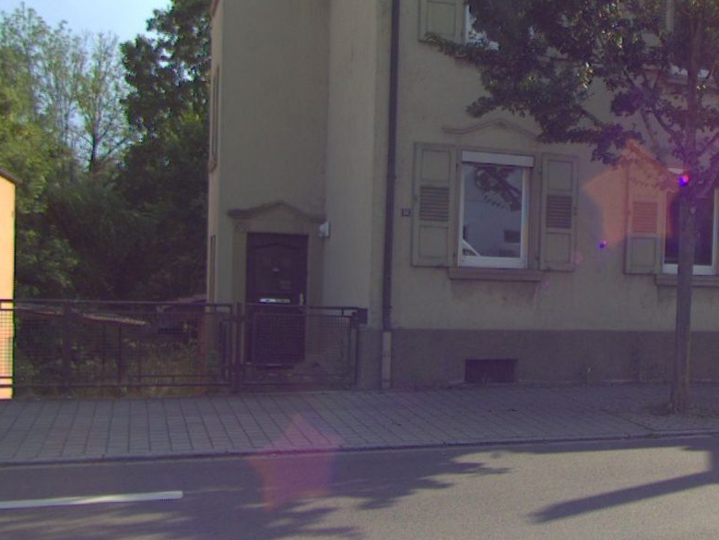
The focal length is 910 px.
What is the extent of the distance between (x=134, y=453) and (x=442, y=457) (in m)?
2.61

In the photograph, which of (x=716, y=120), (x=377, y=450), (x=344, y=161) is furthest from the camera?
(x=344, y=161)

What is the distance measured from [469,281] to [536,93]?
342cm

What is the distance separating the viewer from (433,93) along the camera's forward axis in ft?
40.5

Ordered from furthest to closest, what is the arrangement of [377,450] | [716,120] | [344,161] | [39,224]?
[39,224] → [344,161] → [716,120] → [377,450]

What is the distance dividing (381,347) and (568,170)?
3623mm

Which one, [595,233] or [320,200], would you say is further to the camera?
[320,200]

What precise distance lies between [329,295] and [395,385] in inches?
123

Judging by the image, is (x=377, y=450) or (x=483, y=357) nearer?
(x=377, y=450)

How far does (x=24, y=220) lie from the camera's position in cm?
3516

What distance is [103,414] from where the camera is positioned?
9672 mm

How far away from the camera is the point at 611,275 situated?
12970 mm

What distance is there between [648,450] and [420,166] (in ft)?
17.9

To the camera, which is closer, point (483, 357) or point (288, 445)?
point (288, 445)

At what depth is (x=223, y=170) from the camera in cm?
1514

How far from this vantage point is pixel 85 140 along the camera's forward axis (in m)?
66.8

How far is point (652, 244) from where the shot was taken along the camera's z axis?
1303cm

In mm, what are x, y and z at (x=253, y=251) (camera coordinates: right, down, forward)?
(-1690, -281, 15539)

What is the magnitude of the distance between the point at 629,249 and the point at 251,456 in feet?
23.6

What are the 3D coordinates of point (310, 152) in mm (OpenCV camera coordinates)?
(-766, -1862, 15457)

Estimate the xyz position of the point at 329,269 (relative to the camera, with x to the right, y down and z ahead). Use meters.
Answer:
(-0.42, -0.01, 14.45)

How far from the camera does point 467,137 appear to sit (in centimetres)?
1245

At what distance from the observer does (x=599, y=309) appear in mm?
12928
